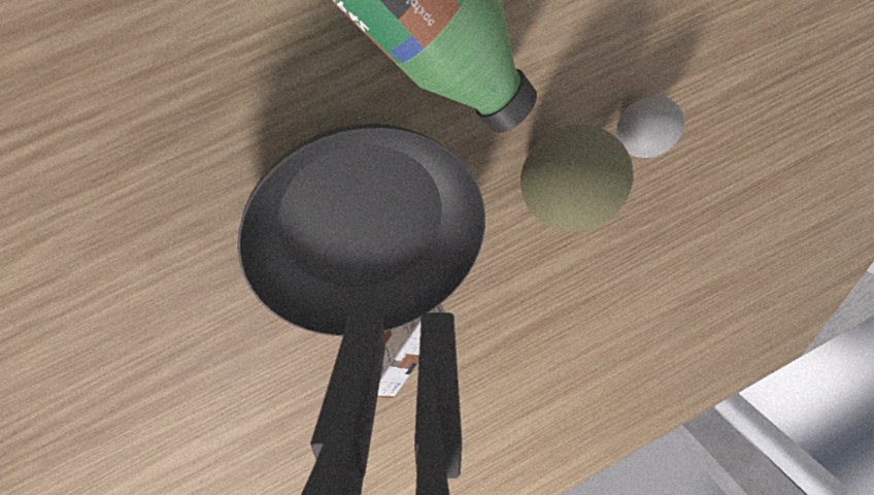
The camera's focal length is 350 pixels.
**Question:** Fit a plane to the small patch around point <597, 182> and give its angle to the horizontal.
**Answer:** 30°.

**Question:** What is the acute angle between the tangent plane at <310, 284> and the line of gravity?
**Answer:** 53°.

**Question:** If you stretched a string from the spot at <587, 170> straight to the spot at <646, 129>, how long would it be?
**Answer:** 0.070 m.

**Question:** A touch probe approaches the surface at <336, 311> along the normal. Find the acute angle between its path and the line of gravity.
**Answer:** 59°.

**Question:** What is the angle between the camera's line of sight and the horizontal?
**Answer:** 49°.

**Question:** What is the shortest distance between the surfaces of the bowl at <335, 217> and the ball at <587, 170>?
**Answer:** 0.031 m.

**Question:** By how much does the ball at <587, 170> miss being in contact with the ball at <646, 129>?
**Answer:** 0.018 m.

